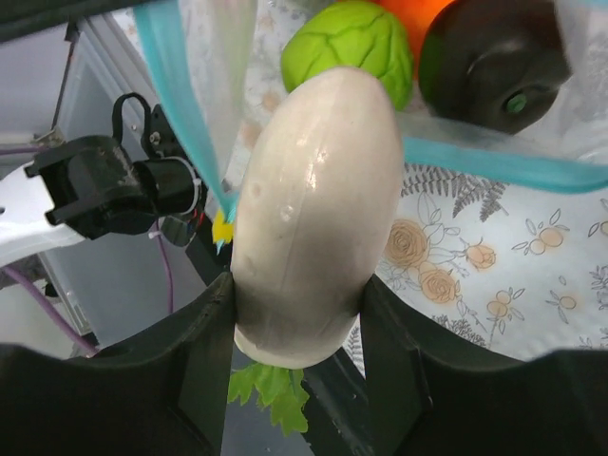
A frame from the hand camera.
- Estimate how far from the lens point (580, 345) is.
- 23.4 centimetres
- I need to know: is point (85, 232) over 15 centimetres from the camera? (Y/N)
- Y
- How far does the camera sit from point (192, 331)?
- 8.6 centimetres
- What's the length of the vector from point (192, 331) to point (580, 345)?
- 25.5 centimetres
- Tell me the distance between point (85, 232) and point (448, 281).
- 30.6 centimetres
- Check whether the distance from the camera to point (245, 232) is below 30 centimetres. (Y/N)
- Y
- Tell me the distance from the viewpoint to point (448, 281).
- 27.7 centimetres
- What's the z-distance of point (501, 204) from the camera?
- 24.5 centimetres
